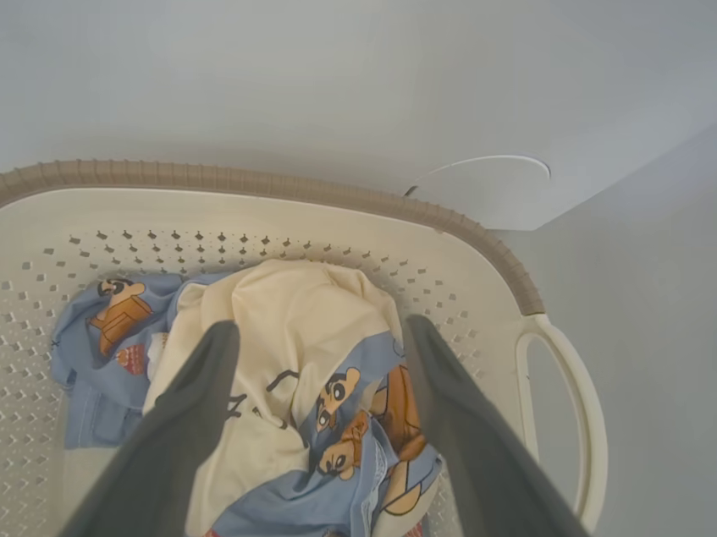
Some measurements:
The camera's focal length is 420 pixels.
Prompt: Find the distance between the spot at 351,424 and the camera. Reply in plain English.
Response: I'd estimate 22.0 cm.

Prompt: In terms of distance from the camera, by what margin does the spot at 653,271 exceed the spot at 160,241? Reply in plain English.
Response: The gap is 24.1 cm.

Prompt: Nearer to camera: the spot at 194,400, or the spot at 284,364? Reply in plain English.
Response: The spot at 194,400 is the nearer one.

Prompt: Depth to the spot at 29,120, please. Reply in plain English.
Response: The depth is 18.5 cm.

